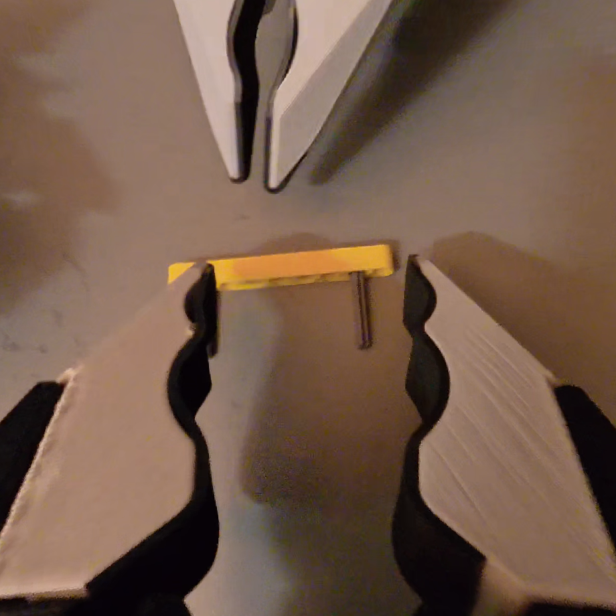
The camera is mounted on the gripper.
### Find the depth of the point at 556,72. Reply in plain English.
Measured from the camera, the point at 556,72 is 19.2 cm away.

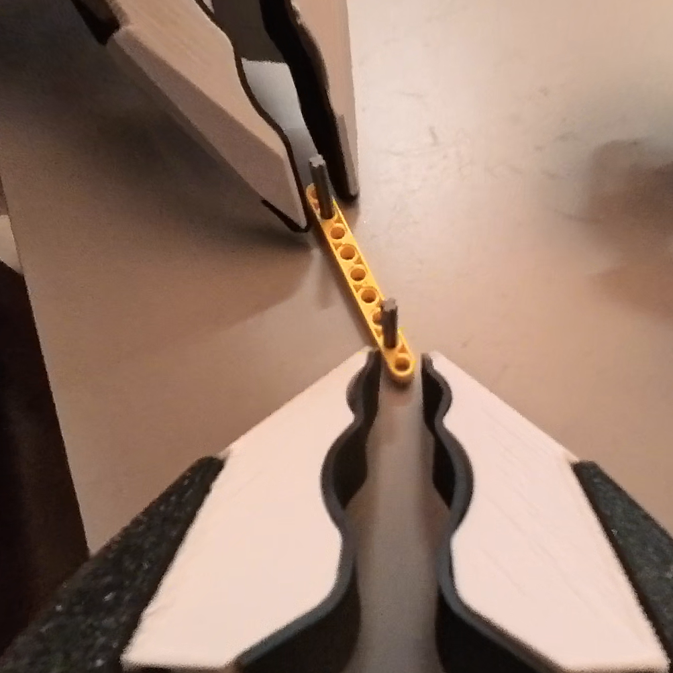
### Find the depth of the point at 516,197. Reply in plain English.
Measured from the camera, the point at 516,197 is 18.3 cm away.

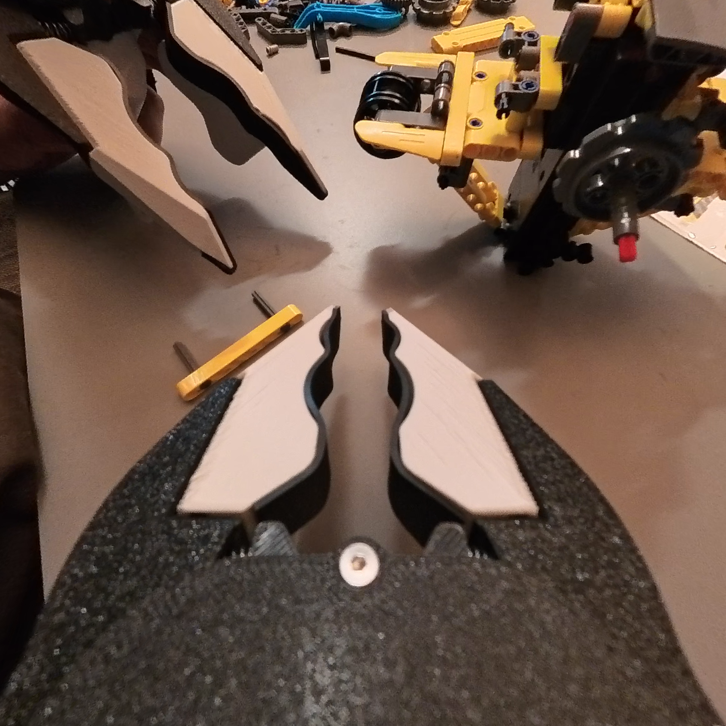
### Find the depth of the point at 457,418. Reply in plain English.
Measured from the camera, the point at 457,418 is 8.3 cm away.

